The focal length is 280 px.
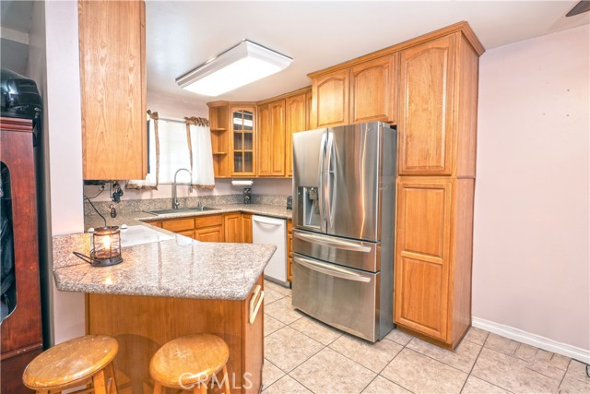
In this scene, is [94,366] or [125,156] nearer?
[94,366]

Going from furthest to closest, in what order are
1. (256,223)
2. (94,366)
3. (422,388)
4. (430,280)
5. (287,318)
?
1. (256,223)
2. (287,318)
3. (430,280)
4. (422,388)
5. (94,366)

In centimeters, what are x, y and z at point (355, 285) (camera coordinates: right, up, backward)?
(50, -73, -231)

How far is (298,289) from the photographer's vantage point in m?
2.77

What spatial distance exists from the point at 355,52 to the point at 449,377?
8.39ft

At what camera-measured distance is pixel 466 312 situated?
2426 mm

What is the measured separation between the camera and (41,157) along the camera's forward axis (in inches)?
64.0

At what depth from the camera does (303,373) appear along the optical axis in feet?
6.32

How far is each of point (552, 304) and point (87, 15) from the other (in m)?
3.55

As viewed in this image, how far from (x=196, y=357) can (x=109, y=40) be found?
1.59 meters

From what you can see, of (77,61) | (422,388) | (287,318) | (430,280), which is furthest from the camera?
(287,318)

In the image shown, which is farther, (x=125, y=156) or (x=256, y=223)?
(x=256, y=223)

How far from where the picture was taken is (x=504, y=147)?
2324 millimetres

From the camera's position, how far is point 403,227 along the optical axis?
2.32m

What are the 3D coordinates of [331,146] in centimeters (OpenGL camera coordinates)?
(31, 43, -240)

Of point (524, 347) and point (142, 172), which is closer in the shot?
point (142, 172)

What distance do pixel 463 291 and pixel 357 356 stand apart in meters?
1.04

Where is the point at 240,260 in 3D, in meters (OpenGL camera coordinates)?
(-0.26, -0.31, -1.35)

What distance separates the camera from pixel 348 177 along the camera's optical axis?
7.58ft

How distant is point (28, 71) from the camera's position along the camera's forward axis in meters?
2.42

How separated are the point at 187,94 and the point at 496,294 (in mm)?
4027

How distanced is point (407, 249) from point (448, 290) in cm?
41

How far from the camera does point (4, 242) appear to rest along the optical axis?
1354 millimetres
